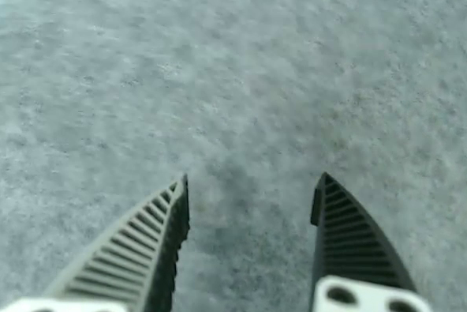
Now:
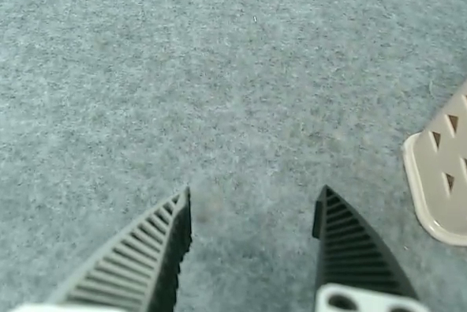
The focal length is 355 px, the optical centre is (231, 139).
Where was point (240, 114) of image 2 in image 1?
[346, 100]
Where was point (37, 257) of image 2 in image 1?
[91, 204]
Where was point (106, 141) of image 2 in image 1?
[188, 88]
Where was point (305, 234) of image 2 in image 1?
hidden
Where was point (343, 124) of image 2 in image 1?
[457, 149]
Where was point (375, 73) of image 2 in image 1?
out of view
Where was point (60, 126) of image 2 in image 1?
[139, 52]
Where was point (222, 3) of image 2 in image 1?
out of view
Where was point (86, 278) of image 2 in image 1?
on the gripper
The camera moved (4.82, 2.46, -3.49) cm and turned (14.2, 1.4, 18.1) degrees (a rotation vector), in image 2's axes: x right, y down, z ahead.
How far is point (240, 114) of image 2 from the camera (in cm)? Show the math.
In image 1: (346, 100)
Lens distortion: small
With the camera's turn undone = (346, 100) rotated by (-14.2, -1.4, -18.1) degrees = (332, 155)
Parallax in x = 332 − 240 = 92 px
Pixels from centre = 332 − 231 = 101 px
Depth = (focal length × move right − pixels from centre × move ahead) / parallax = (355 × 4.82 − 101 × (-3.49)) / 92 = (1711.1 − (-352.49)) / 92 = 2063.59 / 92 = 22.4 cm
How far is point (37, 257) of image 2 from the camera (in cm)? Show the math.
In image 1: (91, 204)
Lens distortion: small
With the camera's turn undone = (91, 204) rotated by (-14.2, -1.4, -18.1) degrees = (112, 349)
Parallax in y = 349 − 257 = 92 px
Pixels from centre = 349 − 139 = 210 px
Depth = (focal length × move down − pixels from centre × move ahead) / parallax = (355 × 2.46 − 210 × (-3.49)) / 92 = (873.3 − (-732.9)) / 92 = 1606.2 / 92 = 17.5 cm
